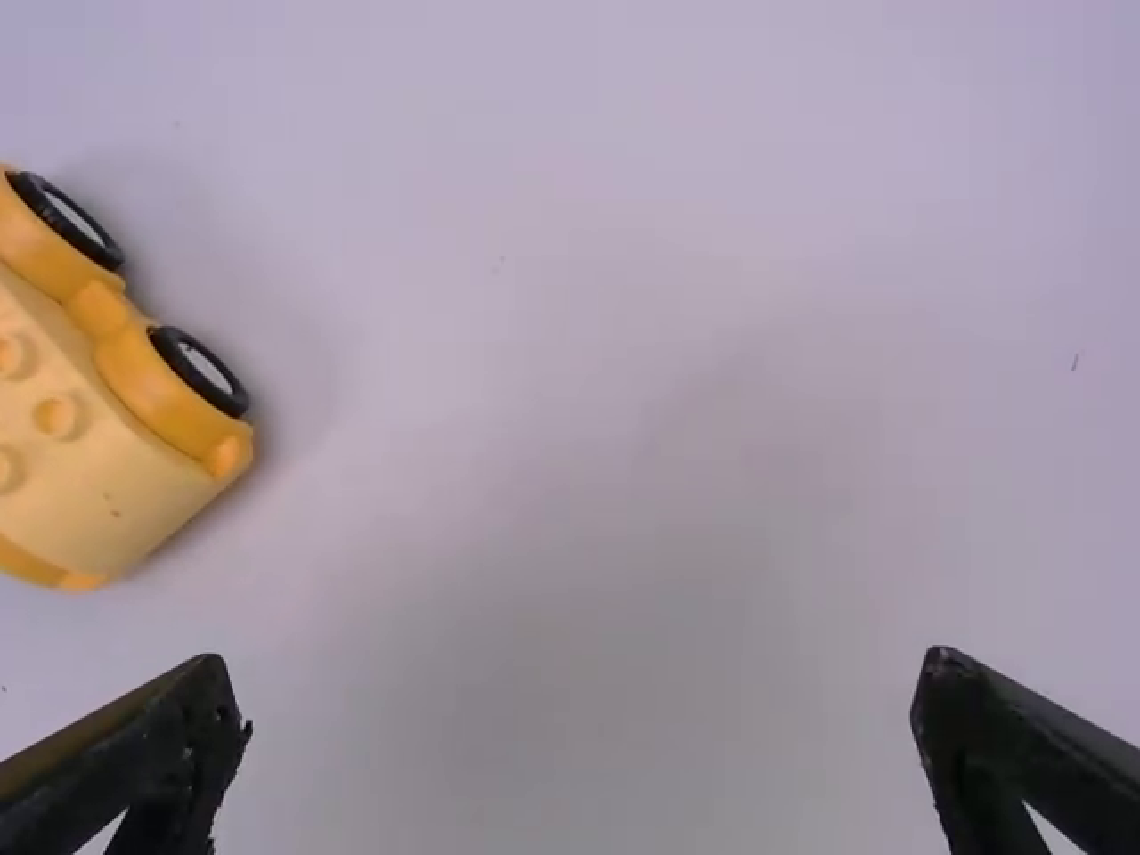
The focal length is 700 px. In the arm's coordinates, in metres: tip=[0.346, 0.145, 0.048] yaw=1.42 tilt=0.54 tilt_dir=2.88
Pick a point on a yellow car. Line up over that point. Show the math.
Yellow car: pixel (89, 464)
Going straight down, the gripper lands at: (556, 602)
Error right in the picture ≈ -0.094 m
Error up in the picture ≈ 0.034 m
Picture right, in the arm's axes = (cos(yaw), sin(yaw)) = (cos(1.42), sin(1.42)) = (0.150, 0.989)
Picture up, in the arm's axes = (-sin(yaw), cos(yaw)) = (-0.989, 0.150)
Move = error right × picture right + error up × picture up = -0.094 × (0.150, 0.989) + 0.034 × (-0.989, 0.150) = (-0.048, -0.088) m
Target = tip + move = (0.346, 0.145) + (-0.048, -0.088) = (0.298, 0.057) m
Length of the move = √((-0.048)² + (-0.088)²) = 0.100 m
Lined up before the move (within 0.02 m)? 0.100 ≥ 0.02, so no
